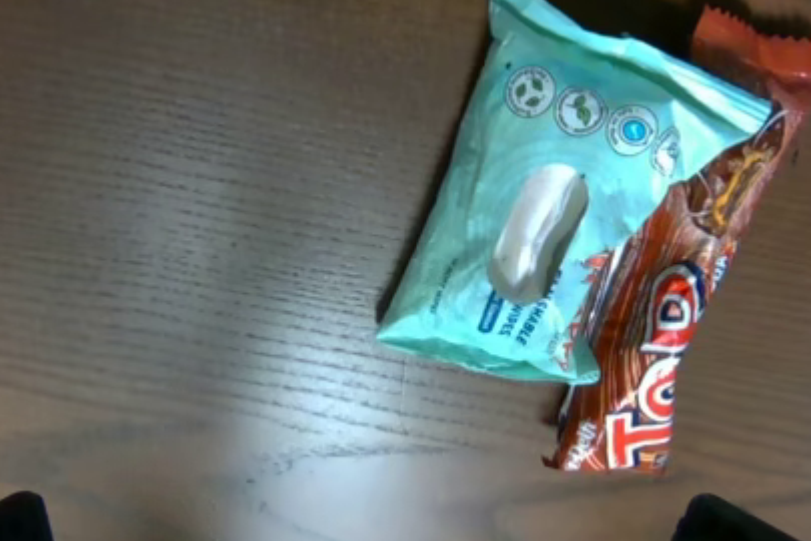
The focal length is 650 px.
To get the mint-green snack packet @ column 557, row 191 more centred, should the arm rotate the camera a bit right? Yes.
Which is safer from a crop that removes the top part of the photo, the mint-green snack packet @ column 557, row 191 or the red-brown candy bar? The red-brown candy bar.
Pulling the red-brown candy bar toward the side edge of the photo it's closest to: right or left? Right.
